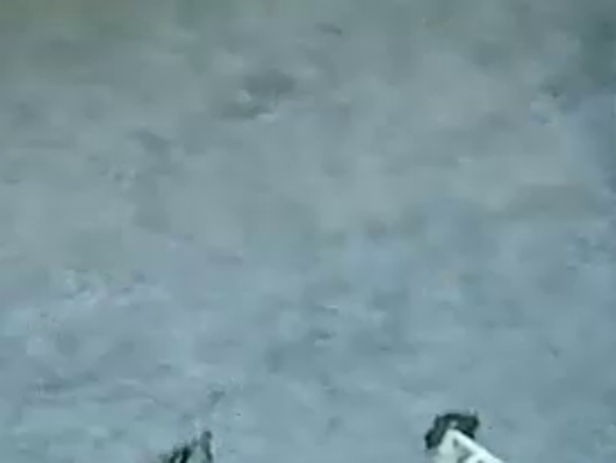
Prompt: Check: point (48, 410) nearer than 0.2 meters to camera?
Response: no

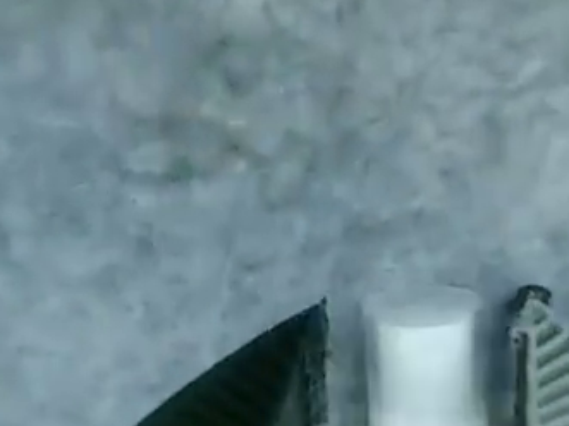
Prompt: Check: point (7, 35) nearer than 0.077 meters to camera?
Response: no

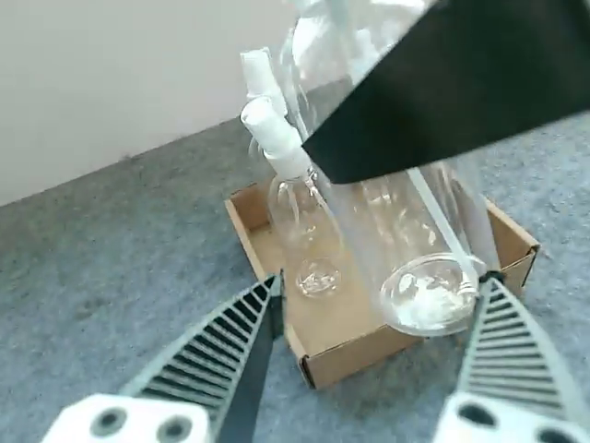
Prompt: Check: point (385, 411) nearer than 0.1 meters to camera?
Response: no

